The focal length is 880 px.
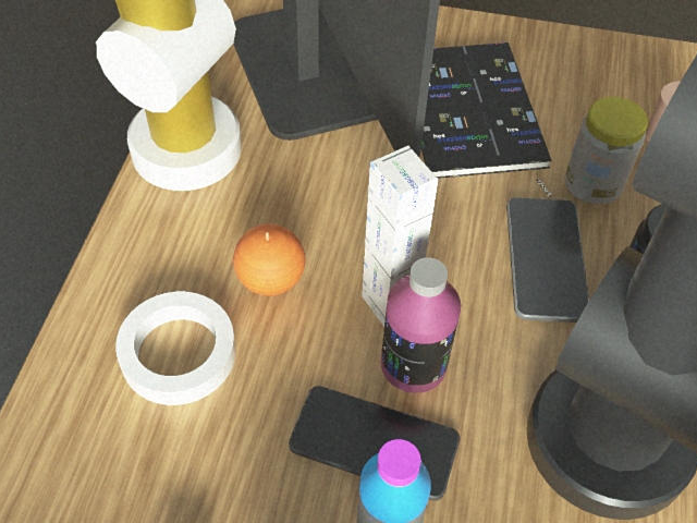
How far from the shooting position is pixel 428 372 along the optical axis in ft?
2.559

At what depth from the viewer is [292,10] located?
976 mm

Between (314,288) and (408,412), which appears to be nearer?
(408,412)

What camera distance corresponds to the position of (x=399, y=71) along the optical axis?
0.767m

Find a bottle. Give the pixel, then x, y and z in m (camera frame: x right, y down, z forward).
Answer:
[419,327], at (0.059, 0.054, 0.725)

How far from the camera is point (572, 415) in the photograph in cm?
74.7

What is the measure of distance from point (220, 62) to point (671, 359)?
2.237ft

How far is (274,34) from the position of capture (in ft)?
3.571

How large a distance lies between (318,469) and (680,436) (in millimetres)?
300

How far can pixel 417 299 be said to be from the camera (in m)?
0.717

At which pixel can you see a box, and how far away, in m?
(395, 222), 0.719 m

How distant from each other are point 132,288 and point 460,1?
5.943 ft

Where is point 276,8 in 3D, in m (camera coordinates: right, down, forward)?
(-0.094, -0.328, 1.134)

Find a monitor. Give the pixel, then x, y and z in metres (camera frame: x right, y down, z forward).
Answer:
(327, 81), at (-0.025, -0.214, 1.040)

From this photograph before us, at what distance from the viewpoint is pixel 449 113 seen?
3.310 feet

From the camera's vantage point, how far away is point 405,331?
2.401 ft

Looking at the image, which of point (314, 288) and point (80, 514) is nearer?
point (80, 514)

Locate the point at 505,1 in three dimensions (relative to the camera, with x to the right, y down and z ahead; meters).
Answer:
(0.435, -0.718, 2.440)

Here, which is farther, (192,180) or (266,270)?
(192,180)

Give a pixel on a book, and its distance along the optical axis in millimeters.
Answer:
[479, 114], 1009 millimeters

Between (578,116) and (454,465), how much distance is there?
0.467m
